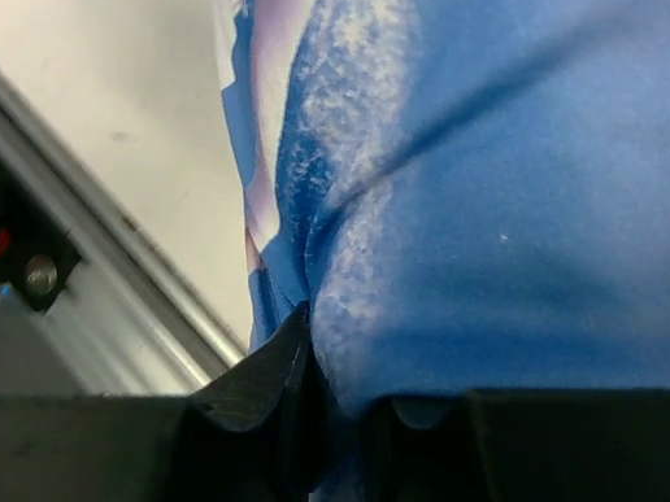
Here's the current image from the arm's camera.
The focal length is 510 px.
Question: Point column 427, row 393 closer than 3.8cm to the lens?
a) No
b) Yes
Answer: a)

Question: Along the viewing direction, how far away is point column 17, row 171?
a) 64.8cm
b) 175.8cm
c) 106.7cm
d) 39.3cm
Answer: d)

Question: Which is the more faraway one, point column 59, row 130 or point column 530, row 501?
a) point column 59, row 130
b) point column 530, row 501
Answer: a)

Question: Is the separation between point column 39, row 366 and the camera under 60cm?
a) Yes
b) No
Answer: a)

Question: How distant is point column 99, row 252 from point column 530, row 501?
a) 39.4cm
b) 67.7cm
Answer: a)

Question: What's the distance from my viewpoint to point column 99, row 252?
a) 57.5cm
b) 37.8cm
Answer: b)

